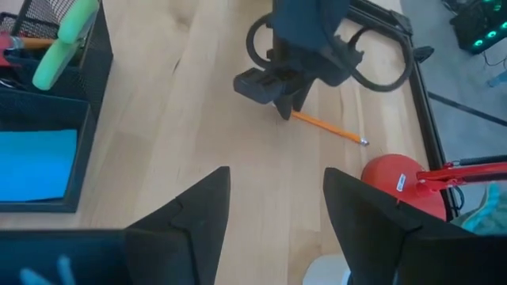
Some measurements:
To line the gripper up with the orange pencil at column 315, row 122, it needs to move 4 in right.
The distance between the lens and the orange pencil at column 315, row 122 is 17 in.
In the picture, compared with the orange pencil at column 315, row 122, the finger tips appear lower.
